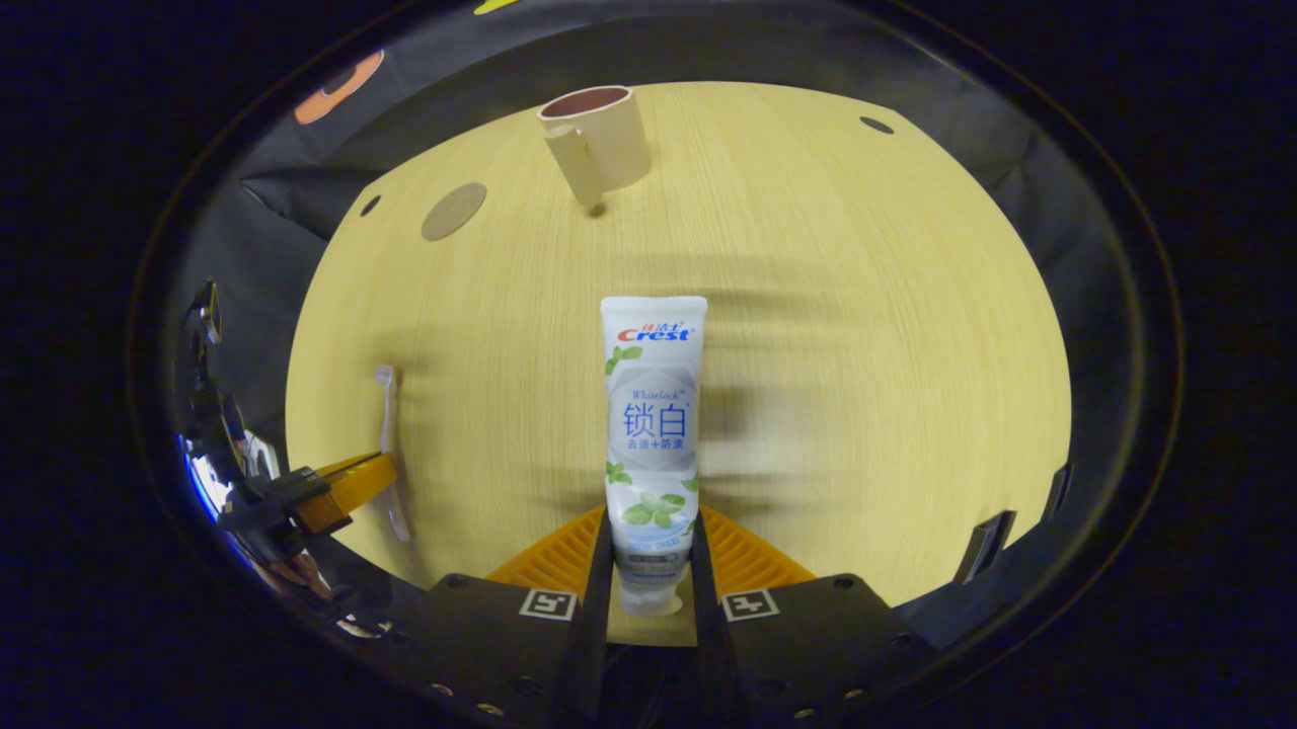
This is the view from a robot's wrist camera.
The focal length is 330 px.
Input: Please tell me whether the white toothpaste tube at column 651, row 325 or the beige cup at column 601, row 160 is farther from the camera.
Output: the beige cup
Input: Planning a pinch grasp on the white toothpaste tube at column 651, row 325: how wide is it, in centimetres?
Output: about 2.9 cm
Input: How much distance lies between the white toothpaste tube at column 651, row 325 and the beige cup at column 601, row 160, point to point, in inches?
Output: about 6.1 in
